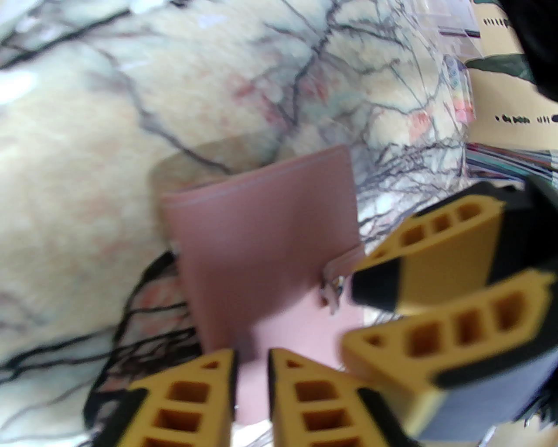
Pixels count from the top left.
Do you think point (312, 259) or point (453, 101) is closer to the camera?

Of point (312, 259) and point (453, 101), nearest the camera position is point (312, 259).

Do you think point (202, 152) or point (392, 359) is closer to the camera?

Of point (202, 152) and point (392, 359), nearest the camera position is point (392, 359).

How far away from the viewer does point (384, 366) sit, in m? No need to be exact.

Point (384, 366) is at a depth of 0.06 meters.

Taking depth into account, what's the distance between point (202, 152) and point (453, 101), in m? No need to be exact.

The distance separating point (202, 152) and point (453, 101) is roughly 0.38 meters.

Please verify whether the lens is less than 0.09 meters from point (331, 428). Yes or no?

yes

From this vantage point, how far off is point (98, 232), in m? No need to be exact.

In camera coordinates, point (98, 232) has a depth of 0.07 meters.

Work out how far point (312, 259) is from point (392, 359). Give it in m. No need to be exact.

From point (312, 259) to point (392, 359) it is 0.05 meters.

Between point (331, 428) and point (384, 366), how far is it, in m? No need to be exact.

Between point (384, 366) and point (331, 428), the distance is 0.02 meters.

